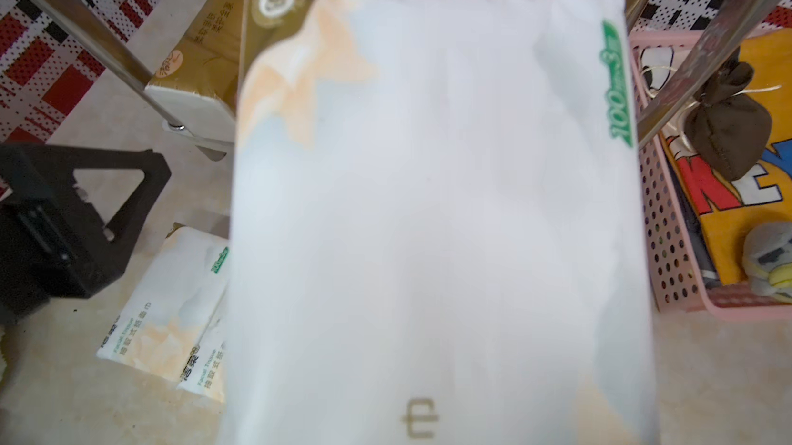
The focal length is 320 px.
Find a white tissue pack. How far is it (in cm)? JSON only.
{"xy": [486, 239], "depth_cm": 6.1}
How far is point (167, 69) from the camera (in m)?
0.305
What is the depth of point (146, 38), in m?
0.516
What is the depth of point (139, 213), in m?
0.186
